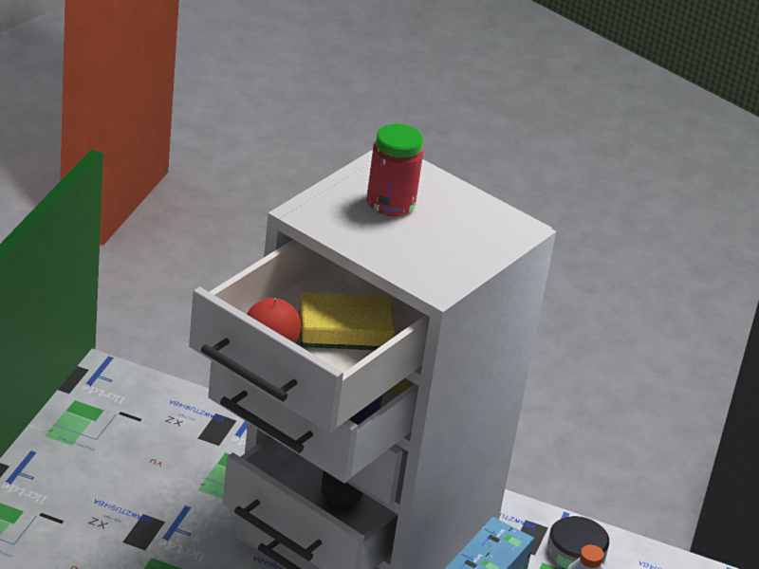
Prompt: Need depth of the surface at column 485, row 562 from the camera.
Response: 2.66 meters.

Prompt: What's the depth of the jar at column 395, row 170 in this frame?
Response: 2.62 meters.

Prompt: How far back from the lens is the sponge at column 345, row 321?
Response: 2.60 meters.

Prompt: Which has the larger distance to the camera, the can at column 575, row 539 or the surface at column 740, row 192?
Response: The surface at column 740, row 192.

Prompt: Kindly provide the distance between the jar at column 395, row 170 and the sponge at column 345, row 321.
Response: 0.19 meters.

Prompt: Measure the surface at column 740, row 192 to the can at column 575, row 539, straight line.
Response: 2.64 meters.

Prompt: How far apart are the surface at column 586, row 302 and the surface at column 567, row 556 in real space, point to point?
Response: 2.09 meters.

